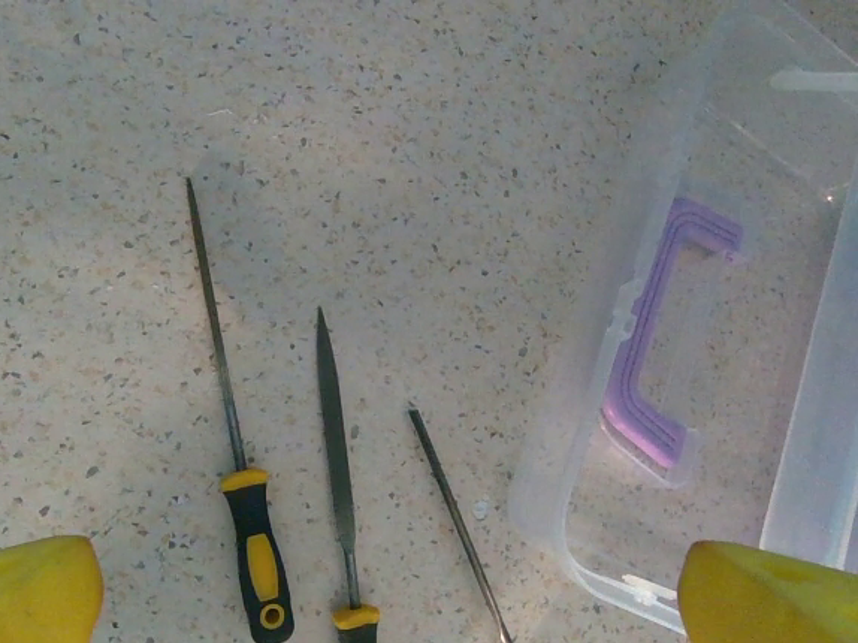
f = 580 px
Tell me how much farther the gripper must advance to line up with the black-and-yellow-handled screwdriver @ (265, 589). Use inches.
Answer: 2.9 inches.
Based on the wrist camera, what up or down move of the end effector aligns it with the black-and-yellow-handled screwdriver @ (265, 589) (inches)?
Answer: Down 3.5 inches.
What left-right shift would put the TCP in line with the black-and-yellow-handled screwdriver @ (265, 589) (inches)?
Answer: Left 1.6 inches.
